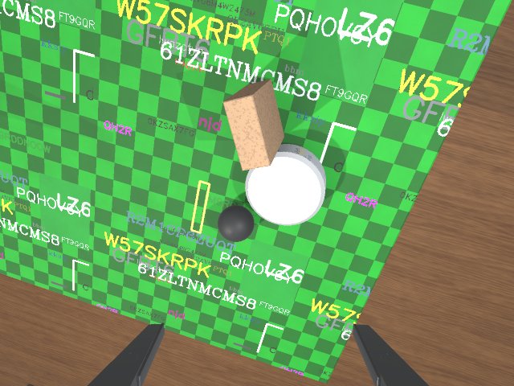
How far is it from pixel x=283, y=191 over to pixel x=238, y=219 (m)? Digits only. 0.06
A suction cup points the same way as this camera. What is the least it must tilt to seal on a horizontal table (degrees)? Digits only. 27
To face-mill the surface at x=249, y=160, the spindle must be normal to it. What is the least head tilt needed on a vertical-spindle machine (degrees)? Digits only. 0
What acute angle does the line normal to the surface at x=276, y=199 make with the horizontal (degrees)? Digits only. 90
